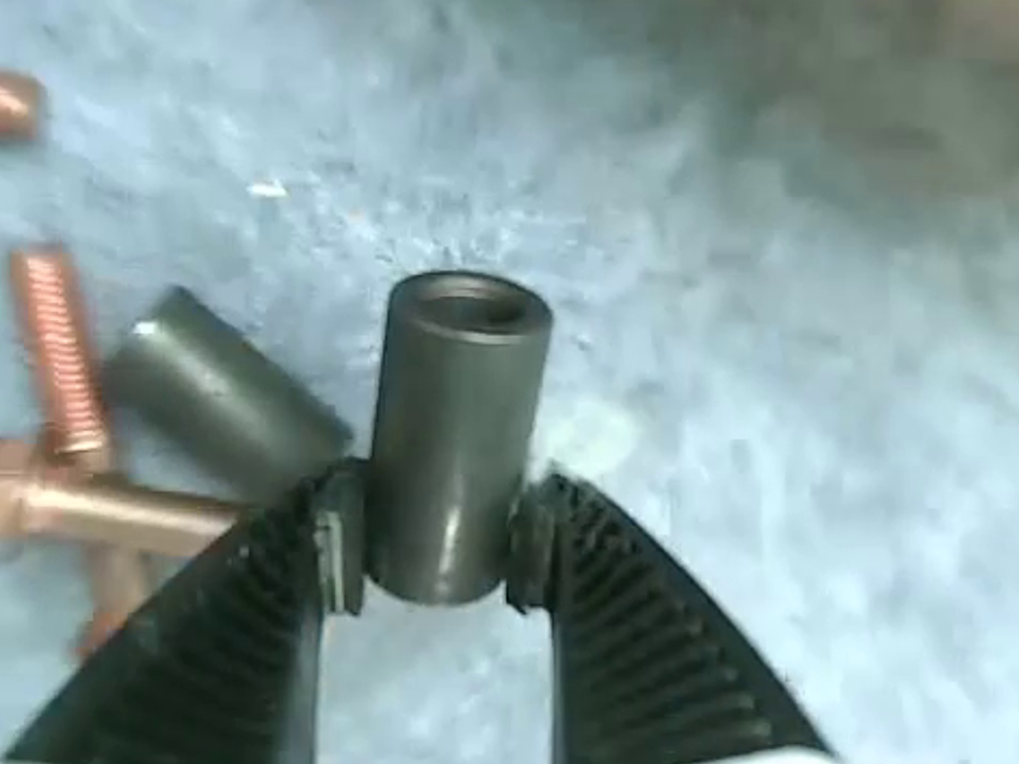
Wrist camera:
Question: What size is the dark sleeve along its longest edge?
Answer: 39 mm.

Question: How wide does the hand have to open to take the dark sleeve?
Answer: 18 mm.

